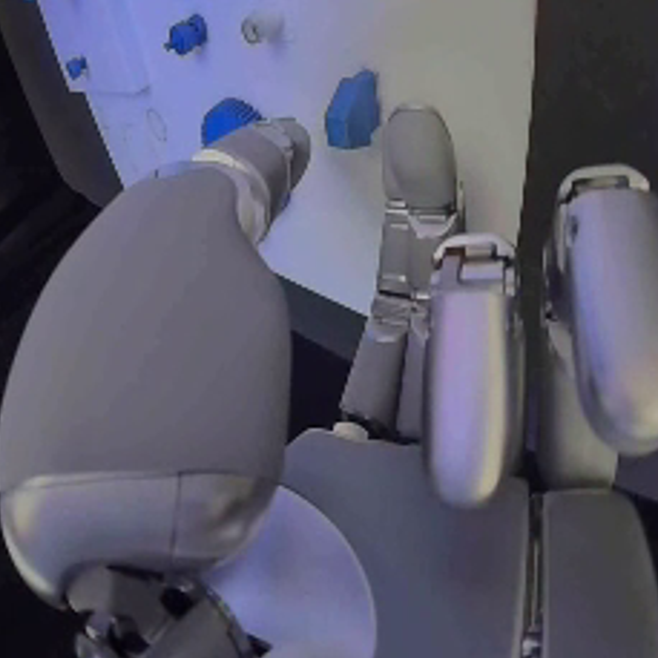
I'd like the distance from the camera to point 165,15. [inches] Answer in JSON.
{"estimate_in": 6.7}

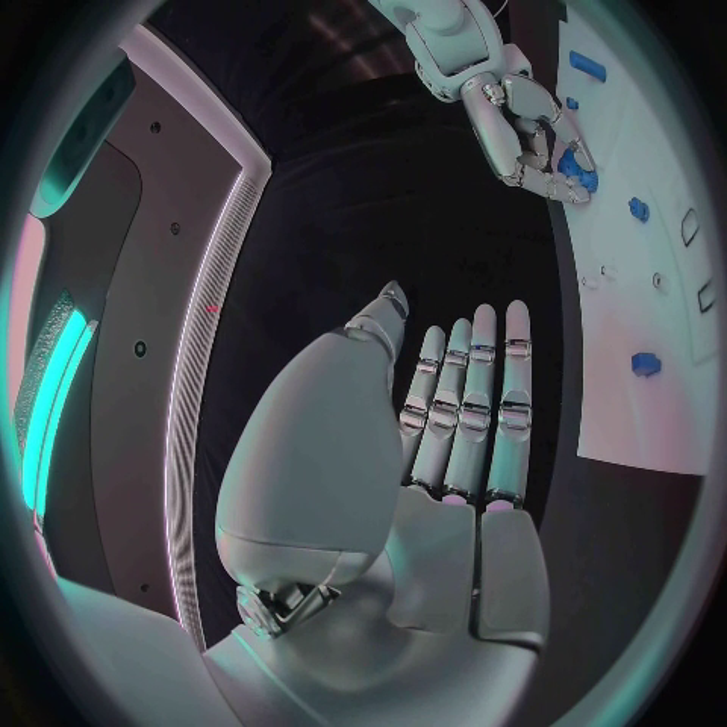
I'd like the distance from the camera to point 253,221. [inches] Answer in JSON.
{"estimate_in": 48.7}

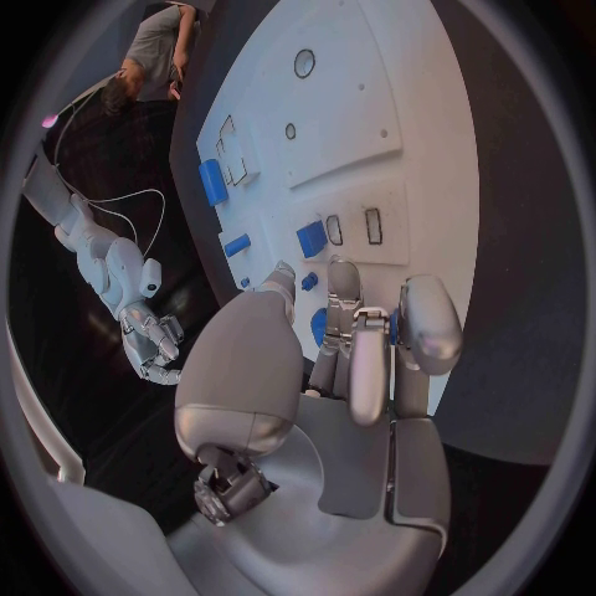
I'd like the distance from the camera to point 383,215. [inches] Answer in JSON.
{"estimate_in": 4.0}

